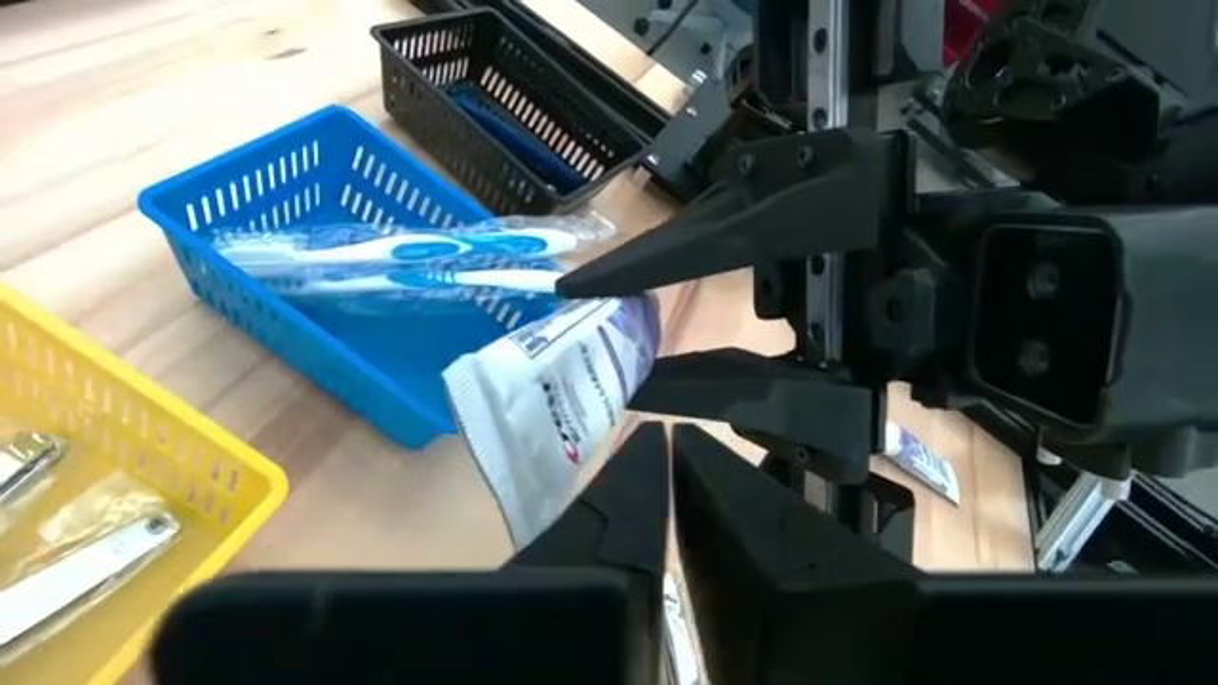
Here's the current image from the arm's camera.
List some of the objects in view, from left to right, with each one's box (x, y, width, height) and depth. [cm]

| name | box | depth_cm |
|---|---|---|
| yellow plastic basket | [0, 287, 287, 398] | 20.6 |
| packaged nail clipper | [0, 472, 181, 209] | 19.6 |
| packaged nail clipper | [0, 428, 69, 107] | 21.0 |
| blue plastic basket | [139, 107, 415, 342] | 31.7 |
| packaged toothbrush | [213, 215, 402, 65] | 27.6 |
| packaged toothbrush | [261, 261, 302, 55] | 29.6 |
| black plastic basket | [373, 8, 272, 207] | 42.9 |

